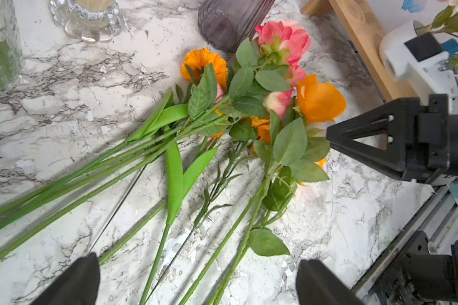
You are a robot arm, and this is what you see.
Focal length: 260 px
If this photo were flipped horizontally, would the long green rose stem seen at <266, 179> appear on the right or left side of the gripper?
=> left
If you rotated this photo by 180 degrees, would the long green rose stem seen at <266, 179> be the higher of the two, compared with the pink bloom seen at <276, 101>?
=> yes
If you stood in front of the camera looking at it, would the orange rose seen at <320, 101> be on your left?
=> yes
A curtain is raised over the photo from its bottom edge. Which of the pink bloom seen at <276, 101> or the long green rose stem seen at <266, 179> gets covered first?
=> the long green rose stem
